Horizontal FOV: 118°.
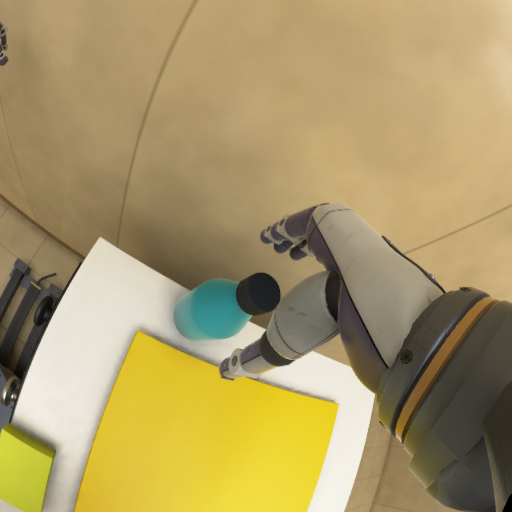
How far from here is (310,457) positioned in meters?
0.305

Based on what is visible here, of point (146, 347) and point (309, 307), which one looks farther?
point (146, 347)

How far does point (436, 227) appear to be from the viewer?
301 mm

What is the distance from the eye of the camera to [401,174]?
260mm

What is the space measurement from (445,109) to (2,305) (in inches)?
54.33

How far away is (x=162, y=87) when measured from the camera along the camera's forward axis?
0.249 meters

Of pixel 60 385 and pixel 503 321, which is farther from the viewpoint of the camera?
pixel 60 385

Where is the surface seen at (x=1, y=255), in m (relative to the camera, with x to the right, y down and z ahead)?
(-1.154, -0.002, 0.701)

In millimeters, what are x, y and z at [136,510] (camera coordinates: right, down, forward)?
(-143, 304, 157)

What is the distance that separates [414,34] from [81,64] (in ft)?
1.377

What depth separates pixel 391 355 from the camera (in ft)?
0.204

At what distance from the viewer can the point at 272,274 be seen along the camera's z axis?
0.549 metres

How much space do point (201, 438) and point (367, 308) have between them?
11.27 inches

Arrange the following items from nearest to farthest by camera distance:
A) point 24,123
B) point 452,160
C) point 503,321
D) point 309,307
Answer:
point 503,321, point 309,307, point 452,160, point 24,123

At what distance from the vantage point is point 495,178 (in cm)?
19.9

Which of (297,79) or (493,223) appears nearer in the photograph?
(297,79)

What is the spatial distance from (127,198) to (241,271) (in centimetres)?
30.7

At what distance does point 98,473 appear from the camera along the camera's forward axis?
0.160 metres

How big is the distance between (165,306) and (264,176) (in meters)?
0.219

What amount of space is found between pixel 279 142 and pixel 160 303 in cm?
24.9

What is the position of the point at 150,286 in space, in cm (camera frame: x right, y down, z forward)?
(-13.3, 3.8, 29.2)

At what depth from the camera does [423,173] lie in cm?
24.6

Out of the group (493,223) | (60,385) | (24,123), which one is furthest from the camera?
(24,123)
